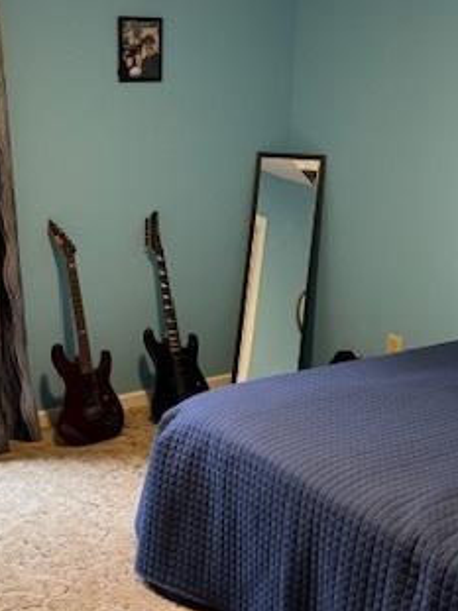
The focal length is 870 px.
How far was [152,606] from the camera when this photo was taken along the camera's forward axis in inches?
102

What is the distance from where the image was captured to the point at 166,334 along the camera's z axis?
4.07m

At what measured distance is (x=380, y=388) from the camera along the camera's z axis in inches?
113

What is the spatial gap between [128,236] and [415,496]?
85.6 inches

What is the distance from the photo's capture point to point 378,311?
161 inches

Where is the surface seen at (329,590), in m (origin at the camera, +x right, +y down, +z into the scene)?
(0.23, 0.67, 2.16)

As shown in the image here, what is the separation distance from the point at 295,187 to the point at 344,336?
760 mm

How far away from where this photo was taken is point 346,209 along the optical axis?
4166 millimetres

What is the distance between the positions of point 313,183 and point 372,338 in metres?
0.79

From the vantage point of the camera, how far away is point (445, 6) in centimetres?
364

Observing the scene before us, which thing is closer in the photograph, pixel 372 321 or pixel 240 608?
pixel 240 608

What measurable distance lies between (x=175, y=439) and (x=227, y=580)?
41 centimetres

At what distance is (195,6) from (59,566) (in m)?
2.54

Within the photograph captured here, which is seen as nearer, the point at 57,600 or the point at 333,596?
the point at 333,596

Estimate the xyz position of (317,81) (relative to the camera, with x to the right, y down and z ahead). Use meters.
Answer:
(0.43, -1.10, 4.26)

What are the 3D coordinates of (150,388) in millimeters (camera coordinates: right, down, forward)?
(-381, 392, 4192)

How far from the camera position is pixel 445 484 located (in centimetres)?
219

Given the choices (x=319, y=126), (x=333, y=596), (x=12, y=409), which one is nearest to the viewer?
(x=333, y=596)

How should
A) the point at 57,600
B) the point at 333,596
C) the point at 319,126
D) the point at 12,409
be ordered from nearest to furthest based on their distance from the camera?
the point at 333,596 → the point at 57,600 → the point at 12,409 → the point at 319,126

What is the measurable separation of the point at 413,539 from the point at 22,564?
132cm

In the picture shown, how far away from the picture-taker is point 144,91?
3.86 metres

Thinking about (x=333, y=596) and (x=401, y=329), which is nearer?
(x=333, y=596)

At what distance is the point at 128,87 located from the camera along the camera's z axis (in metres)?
3.80
